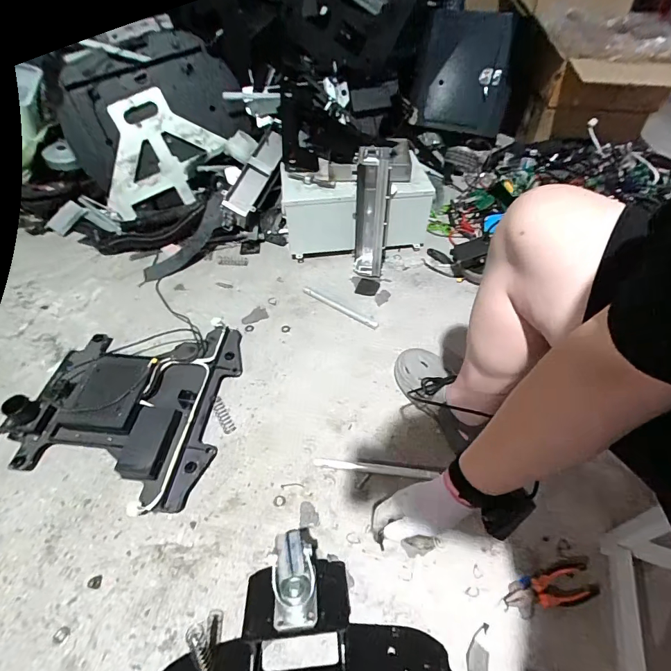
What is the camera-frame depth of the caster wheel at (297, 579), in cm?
60.8
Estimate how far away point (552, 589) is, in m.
0.654
